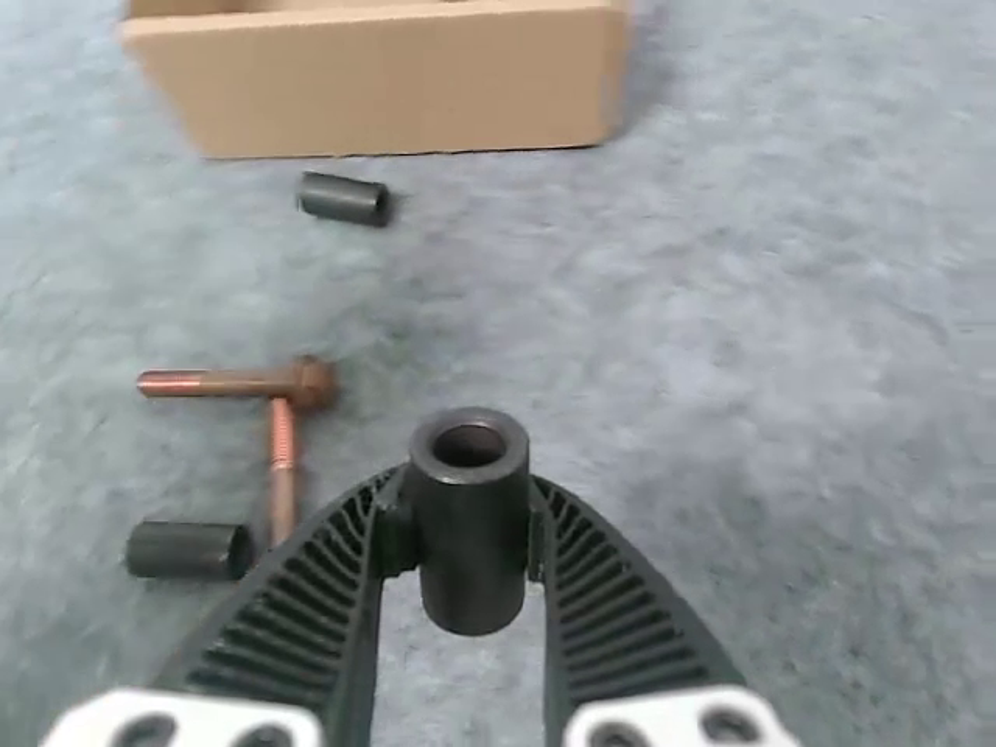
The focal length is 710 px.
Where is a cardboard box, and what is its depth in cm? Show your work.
Location: (260, 77)
Opposite edges: (150, 78), (621, 78)
Apparent span = 621 - 150 = 471 px
Actual span ≈ 18.5 cm
Depth = focal length * actual span / apparent span = 710 * 18.5 / 471 = 27.9 cm
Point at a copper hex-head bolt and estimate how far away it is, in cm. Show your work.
Location: (305, 382)
Opposite edges: (137, 382), (336, 382)
Apparent span = 336 - 137 = 199 px
Actual span ≈ 7.3 cm
Depth = focal length * actual span / apparent span = 710 * 7.3 / 199 = 26.0 cm
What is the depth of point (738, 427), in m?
0.244
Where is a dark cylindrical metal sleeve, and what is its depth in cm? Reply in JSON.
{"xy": [464, 486], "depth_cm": 10.7}
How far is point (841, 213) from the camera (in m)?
0.283
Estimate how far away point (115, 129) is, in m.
0.334
